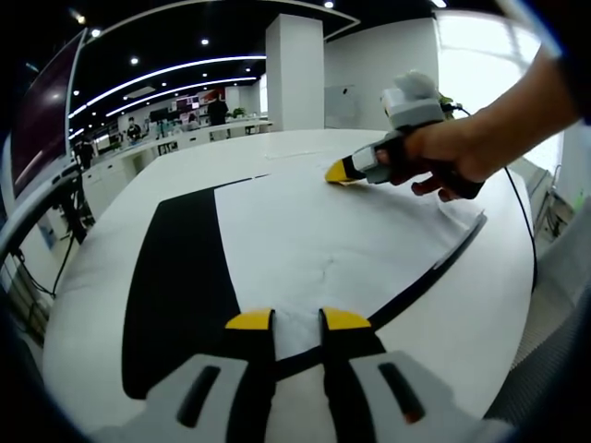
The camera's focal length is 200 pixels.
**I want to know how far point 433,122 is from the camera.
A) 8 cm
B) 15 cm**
B)

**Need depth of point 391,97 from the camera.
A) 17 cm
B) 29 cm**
A)

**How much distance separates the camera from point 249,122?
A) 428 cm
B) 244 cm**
B)

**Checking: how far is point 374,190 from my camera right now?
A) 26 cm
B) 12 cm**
A)

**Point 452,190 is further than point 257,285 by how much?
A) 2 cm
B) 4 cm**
A)

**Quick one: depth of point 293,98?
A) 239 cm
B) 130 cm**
A)

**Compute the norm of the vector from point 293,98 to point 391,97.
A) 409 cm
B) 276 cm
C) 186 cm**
B)

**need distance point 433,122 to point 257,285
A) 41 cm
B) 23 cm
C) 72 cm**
B)

